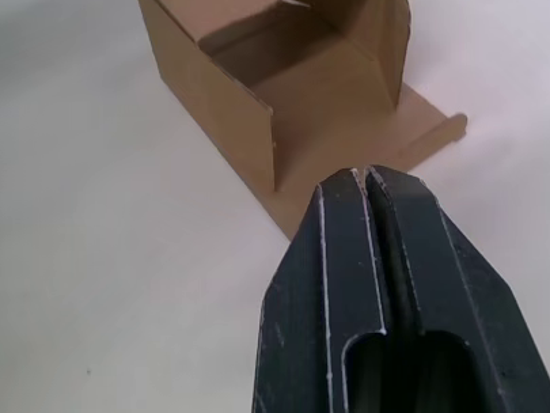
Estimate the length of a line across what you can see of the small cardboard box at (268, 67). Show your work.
True size ~ 12.3 cm
Edge pixels: (184, 104), (408, 7)
Size in pixels = sqrt((408 - 184)**2 + (104 - 7)**2) = 244 px
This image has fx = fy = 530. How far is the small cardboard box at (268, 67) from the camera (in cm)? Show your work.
Distance from the camera = focal length * true size / size in pixels = 530 * 12.3 / 244 = 26.7 cm
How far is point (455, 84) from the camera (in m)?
0.29
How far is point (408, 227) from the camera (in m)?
0.07
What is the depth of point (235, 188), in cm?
25.3
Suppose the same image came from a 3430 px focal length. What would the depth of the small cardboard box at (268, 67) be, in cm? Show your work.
Distance from the camera = focal length * true size / size in pixels = 3430 * 12.3 / 244 = 172.9 cm
